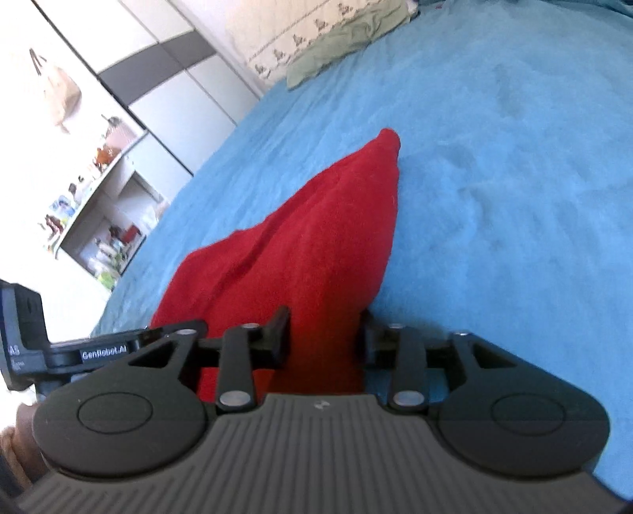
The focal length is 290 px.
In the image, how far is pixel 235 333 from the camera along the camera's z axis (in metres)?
0.093

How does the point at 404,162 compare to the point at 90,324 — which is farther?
the point at 90,324

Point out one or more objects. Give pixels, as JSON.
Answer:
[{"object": "red garment", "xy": [309, 245]}]

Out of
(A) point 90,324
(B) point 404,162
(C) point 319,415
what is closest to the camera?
(C) point 319,415

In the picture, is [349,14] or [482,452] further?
[349,14]

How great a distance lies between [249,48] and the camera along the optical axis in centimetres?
136.0

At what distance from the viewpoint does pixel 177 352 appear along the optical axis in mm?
75

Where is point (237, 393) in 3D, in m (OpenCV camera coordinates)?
(-0.019, 0.032, 0.061)

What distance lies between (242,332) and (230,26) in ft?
6.103

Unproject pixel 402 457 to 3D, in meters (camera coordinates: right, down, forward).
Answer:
(0.014, 0.036, 0.042)

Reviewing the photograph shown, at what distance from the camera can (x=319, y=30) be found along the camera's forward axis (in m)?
1.197

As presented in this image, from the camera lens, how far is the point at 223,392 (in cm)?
6.1

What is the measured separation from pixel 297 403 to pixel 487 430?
41 mm

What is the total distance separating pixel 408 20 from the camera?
0.823 meters

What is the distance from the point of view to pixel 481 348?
79 millimetres

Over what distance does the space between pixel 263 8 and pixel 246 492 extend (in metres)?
1.802

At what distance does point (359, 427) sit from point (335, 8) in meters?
1.633

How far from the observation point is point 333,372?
113mm
